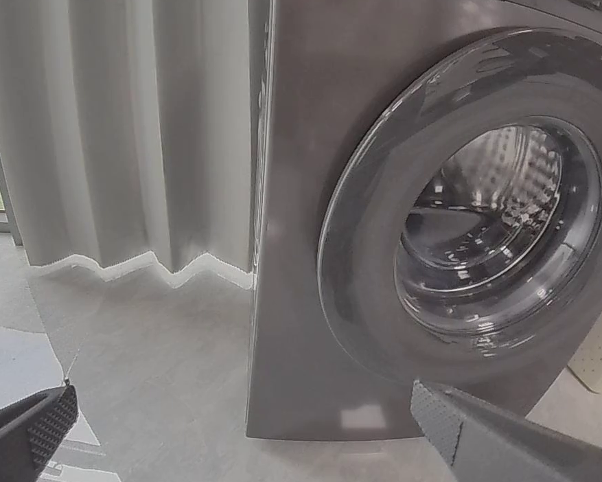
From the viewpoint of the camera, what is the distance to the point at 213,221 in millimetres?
959

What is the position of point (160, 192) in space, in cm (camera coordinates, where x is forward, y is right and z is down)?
(85.1, -35.4, -12.2)

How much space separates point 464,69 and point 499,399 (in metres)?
0.59

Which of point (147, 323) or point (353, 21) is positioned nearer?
point (353, 21)

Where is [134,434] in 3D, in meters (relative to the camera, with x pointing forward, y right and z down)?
(0.573, -0.294, 0.369)

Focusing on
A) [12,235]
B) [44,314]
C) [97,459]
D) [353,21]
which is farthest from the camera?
[12,235]

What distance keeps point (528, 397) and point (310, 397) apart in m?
0.45

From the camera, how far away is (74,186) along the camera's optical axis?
82.3 cm

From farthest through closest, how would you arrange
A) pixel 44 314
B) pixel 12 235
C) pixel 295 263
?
pixel 12 235, pixel 44 314, pixel 295 263

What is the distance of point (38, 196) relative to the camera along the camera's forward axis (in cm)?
81.3

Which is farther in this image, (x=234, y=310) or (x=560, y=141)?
(x=234, y=310)

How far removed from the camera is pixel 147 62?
0.68 meters

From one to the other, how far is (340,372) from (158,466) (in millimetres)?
363

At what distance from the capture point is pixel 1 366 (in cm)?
60.8

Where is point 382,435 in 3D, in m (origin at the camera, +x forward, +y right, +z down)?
(0.631, 0.161, 0.363)

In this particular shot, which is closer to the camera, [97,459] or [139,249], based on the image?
[97,459]

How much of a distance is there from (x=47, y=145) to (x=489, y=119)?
0.97 metres

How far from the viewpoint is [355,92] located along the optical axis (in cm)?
30.6

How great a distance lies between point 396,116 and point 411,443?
623 mm

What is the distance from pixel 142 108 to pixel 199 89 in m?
0.14

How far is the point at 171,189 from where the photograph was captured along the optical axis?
84.3cm

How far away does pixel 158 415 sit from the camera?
619 mm

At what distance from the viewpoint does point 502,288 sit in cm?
53.2
